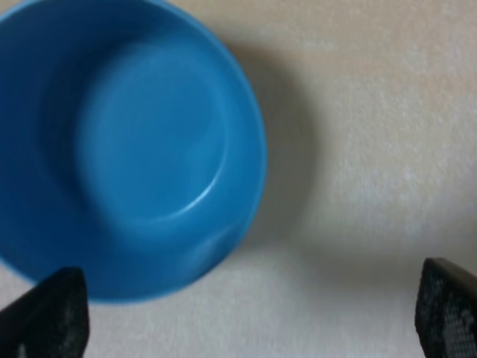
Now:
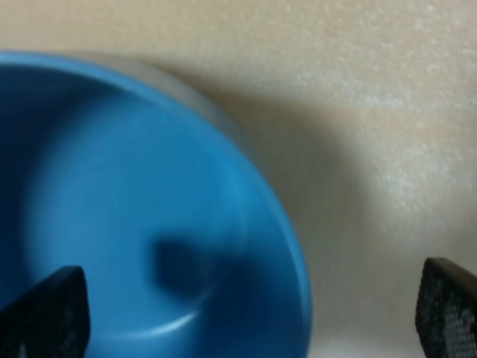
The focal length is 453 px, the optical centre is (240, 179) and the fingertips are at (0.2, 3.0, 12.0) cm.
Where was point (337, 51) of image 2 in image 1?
[286, 11]
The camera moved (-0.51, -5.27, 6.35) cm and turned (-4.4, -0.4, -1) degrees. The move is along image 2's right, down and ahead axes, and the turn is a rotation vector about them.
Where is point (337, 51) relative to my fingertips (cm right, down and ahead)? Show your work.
Same point in image 1: (286, 11)
Lens distortion: small
Corrected for the turn = (286, 11) rotated by (4.4, 0.4, 1) degrees = (294, -29)
Disparity in y = -29 - 51 = -80 px
Pixels from centre = -29 - 179 = -208 px
Depth = (focal length * move down - pixels from centre * move ahead) / disparity = (453 * (-5.27) - (-208) * 6.35) / (-80) = (-2387.31 - (-1320.8)) / (-80) = -1066.51 / (-80) = 13.3 cm
Right of the camera = (x - centre x) * depth / focal length = (337 - 240) * 13.3 / 453 = 2.8 cm
Down from the camera = (y - centre y) * depth / focal length = (51 - 179) * 13.3 / 453 = -3.8 cm
Offset = (right, down, depth) - fingertips = (2.8, -3.8, 13.3) - (0.2, 3.0, 12.0) = (2.6, -6.8, 1.3) cm
Would closing now pinch that exact spot? no
